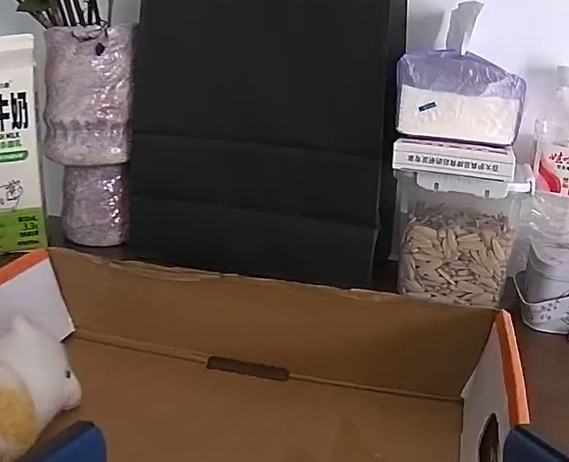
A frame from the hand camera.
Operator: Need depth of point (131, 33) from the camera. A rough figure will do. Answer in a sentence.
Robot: That's 23 inches.
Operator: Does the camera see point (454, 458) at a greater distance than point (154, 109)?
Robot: no
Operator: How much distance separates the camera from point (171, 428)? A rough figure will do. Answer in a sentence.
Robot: It's roughly 14 inches from the lens.
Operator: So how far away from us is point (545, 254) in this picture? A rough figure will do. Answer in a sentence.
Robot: The depth is 20 inches.
